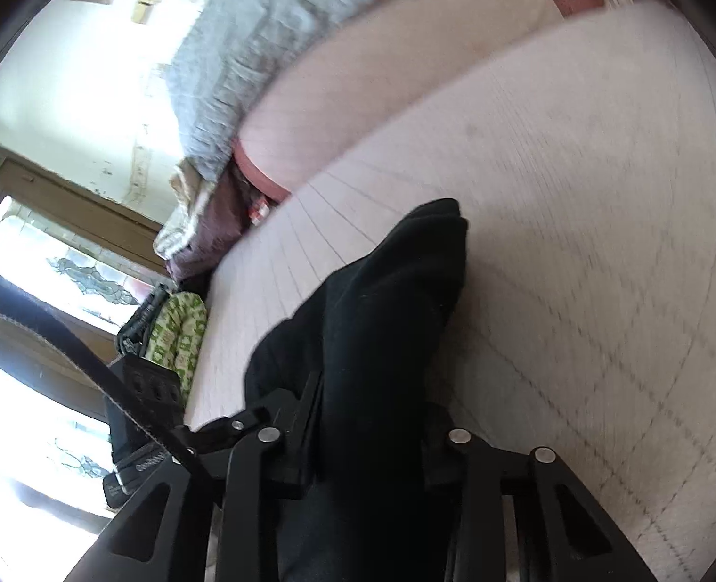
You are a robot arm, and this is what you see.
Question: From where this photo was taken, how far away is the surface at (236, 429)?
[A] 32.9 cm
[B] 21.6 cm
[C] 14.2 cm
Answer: [C] 14.2 cm

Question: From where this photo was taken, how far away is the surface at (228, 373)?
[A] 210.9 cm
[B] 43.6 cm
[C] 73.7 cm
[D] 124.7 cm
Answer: [B] 43.6 cm

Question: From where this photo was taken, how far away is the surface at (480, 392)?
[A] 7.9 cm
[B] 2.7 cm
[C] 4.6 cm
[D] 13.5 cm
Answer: [D] 13.5 cm

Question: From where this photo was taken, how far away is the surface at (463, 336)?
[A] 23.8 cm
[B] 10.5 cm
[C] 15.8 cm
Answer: [C] 15.8 cm

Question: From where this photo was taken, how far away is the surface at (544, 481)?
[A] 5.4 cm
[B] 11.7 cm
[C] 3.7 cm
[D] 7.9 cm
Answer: [A] 5.4 cm

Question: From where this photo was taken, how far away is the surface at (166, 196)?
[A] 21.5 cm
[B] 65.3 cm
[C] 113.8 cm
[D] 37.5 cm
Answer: [C] 113.8 cm

